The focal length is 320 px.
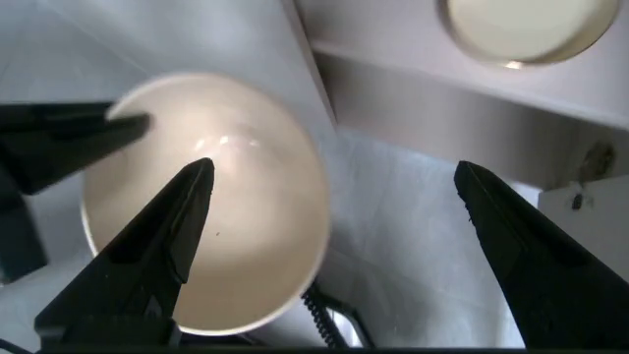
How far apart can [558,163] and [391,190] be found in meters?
0.311

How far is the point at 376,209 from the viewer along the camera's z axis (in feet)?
2.402

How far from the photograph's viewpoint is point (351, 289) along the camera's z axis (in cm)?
71.4

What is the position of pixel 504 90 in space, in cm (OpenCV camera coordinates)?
(19.3, -8.6, 32.3)

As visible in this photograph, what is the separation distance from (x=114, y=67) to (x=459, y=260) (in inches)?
31.89

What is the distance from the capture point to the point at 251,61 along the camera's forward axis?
0.405 meters

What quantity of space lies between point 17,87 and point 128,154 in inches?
18.14

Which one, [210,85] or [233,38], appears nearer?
[210,85]

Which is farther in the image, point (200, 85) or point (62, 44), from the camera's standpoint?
point (62, 44)

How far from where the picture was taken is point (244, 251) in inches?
10.21

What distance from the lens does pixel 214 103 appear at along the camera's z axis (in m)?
0.215

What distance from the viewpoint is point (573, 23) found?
1.017ft

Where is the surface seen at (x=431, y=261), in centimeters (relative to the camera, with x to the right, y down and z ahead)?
(25.6, 18.4, 69.4)

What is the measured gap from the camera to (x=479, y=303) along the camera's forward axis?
2.185 feet

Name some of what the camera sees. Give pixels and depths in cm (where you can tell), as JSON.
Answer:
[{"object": "bowl", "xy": [212, 211]}, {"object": "plate", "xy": [526, 25], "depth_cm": 32.1}]

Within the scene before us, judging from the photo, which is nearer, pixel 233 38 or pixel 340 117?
pixel 233 38

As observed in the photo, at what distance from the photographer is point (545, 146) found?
0.572 meters

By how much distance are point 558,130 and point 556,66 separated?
0.328m
